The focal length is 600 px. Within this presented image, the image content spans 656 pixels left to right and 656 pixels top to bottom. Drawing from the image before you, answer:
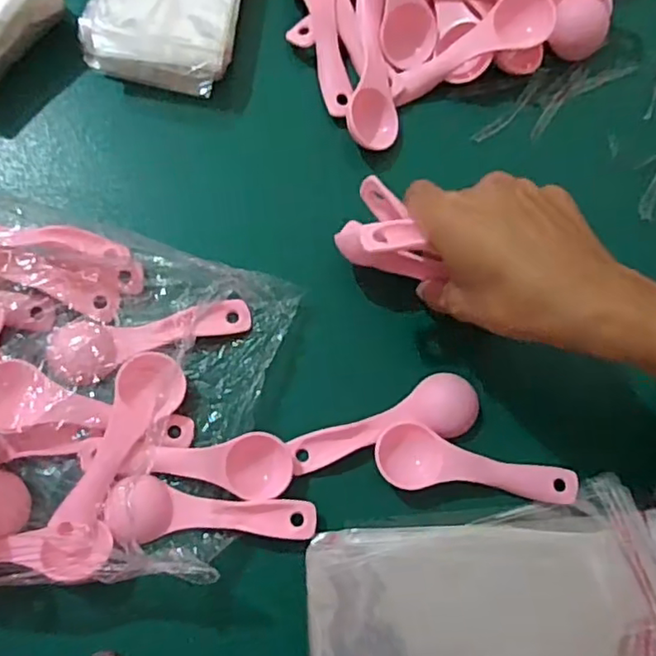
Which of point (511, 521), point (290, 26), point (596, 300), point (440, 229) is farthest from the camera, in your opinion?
point (290, 26)

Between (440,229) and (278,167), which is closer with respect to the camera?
(440,229)

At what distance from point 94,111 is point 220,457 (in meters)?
0.228

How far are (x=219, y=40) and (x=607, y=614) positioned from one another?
1.279 feet

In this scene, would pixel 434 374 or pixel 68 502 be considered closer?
pixel 68 502

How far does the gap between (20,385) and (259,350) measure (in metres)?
0.132

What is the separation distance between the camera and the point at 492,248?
0.276 m

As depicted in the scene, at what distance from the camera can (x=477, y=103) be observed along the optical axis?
406 millimetres

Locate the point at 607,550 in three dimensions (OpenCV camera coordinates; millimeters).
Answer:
(148, 120, 318)

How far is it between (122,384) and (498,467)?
0.212 metres

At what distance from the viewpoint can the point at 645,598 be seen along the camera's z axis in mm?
309

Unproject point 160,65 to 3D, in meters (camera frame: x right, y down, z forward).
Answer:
(-0.100, -0.152, 0.370)

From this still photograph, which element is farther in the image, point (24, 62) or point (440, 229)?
point (24, 62)

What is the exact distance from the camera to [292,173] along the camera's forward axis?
0.386 m

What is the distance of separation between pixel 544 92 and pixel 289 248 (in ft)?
0.648

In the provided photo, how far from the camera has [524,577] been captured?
0.321 m

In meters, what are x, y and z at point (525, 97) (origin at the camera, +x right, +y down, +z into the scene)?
(0.126, -0.145, 0.410)

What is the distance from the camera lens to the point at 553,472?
1.105 ft

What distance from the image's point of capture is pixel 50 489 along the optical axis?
32.2 cm

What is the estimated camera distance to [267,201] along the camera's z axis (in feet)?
1.245

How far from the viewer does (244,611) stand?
1.040 feet

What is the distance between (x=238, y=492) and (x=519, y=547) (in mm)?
156

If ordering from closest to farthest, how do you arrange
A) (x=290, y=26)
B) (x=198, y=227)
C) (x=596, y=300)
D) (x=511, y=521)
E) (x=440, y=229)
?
(x=596, y=300), (x=440, y=229), (x=511, y=521), (x=198, y=227), (x=290, y=26)
